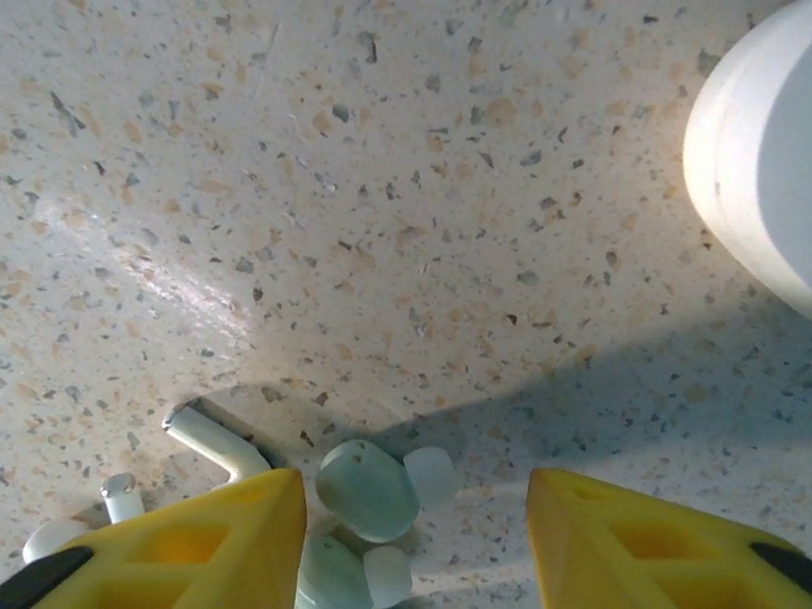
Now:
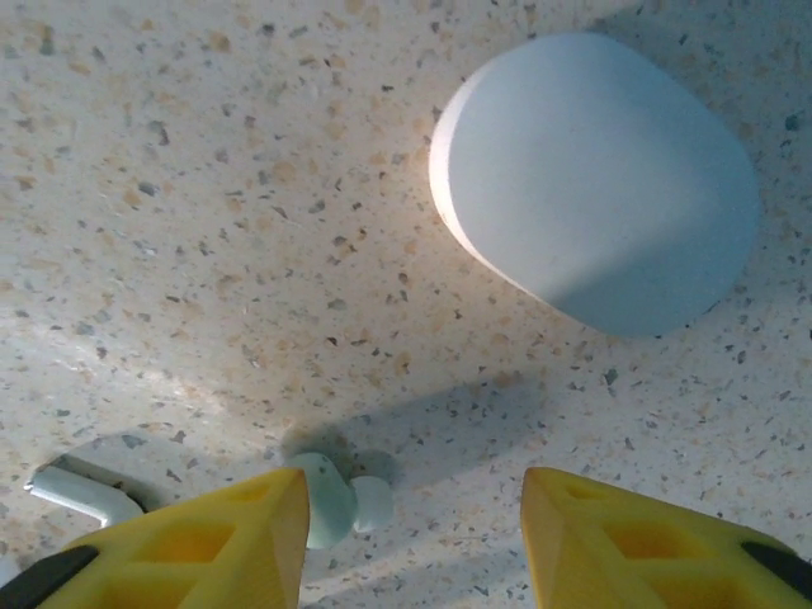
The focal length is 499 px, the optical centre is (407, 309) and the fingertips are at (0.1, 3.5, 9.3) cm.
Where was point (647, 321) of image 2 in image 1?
out of view
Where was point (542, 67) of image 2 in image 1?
out of view
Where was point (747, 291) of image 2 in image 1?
out of view
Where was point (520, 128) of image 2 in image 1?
out of view
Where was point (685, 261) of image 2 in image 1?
out of view
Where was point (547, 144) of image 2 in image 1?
out of view
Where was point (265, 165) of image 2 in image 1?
[482, 100]
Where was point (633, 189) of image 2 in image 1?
out of view
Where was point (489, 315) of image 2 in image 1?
[700, 316]
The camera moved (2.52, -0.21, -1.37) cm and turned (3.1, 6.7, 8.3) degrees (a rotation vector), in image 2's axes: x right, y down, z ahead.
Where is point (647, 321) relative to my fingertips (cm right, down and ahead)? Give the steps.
In image 1: out of view, so can't triangulate
Depth by eye ≈ 8.8 cm
Right of the camera = (x - centre x) * depth / focal length = (647 - 407) * 8.8 / 499 = 4.2 cm
Down from the camera = (y - centre y) * depth / focal length = (321 - 309) * 8.8 / 499 = 0.2 cm
Offset = (right, down, depth) - fingertips = (4.2, 0.2, 8.8) - (0.1, 3.5, 9.3) = (4.1, -3.3, -0.5) cm
Between the fingers? no
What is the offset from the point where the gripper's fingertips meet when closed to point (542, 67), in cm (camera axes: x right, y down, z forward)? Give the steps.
In image 1: out of view, so can't triangulate
Depth by eye ≈ 7.3 cm
Right of the camera = (x - centre x) * depth / focal length = (542 - 407) * 7.3 / 499 = 2.0 cm
Down from the camera = (y - centre y) * depth / focal length = (67 - 309) * 7.3 / 499 = -3.5 cm
Offset = (right, down, depth) - fingertips = (2.0, -3.5, 7.3) - (0.1, 3.5, 9.3) = (1.9, -7.0, -2.0) cm
Between the fingers? no
